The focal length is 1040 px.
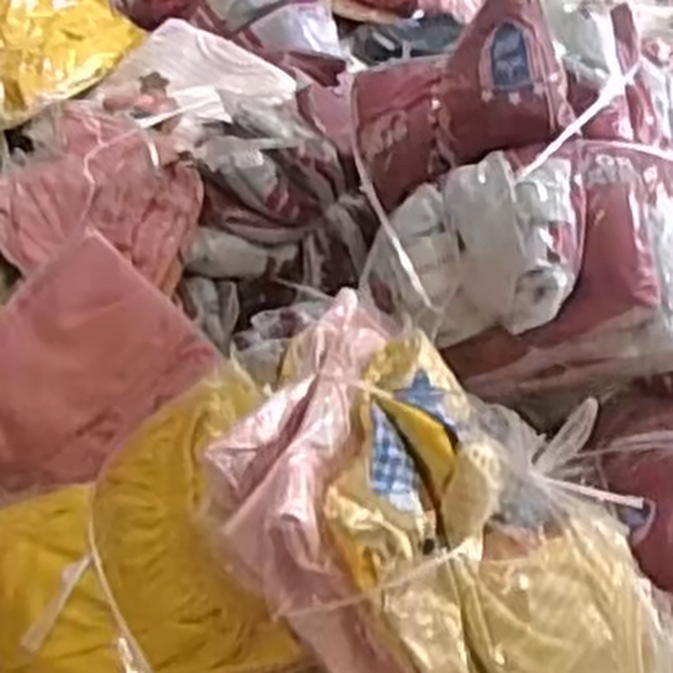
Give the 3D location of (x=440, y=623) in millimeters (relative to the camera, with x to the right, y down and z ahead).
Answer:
(61, 170, 653)

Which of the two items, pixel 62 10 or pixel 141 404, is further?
pixel 62 10

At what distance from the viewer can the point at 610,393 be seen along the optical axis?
0.93m

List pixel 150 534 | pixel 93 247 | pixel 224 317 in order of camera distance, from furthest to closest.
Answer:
pixel 224 317 > pixel 93 247 > pixel 150 534

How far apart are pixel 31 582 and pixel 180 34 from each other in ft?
2.40

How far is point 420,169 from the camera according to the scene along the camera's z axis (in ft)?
2.97

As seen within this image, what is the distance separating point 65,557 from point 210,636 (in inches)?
5.33

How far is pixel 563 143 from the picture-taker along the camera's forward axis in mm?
834

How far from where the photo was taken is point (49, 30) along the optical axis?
1202 millimetres

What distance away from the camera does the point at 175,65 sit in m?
1.23

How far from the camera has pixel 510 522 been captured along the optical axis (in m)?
0.69

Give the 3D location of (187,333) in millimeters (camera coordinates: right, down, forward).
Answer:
(-137, -5, 952)

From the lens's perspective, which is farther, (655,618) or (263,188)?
(263,188)

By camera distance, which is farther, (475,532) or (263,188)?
(263,188)

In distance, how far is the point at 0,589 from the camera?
2.535 ft

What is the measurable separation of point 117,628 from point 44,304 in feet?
0.97

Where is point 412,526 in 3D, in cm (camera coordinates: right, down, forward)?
(4.6, 11.4, 65.7)

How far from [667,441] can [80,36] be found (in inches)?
31.88

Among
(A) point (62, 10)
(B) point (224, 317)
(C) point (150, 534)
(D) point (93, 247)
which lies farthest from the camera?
(A) point (62, 10)

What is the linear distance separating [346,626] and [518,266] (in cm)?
28.3

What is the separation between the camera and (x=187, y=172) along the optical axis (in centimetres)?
101.3

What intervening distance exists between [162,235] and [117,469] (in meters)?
0.28

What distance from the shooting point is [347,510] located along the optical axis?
65.0cm
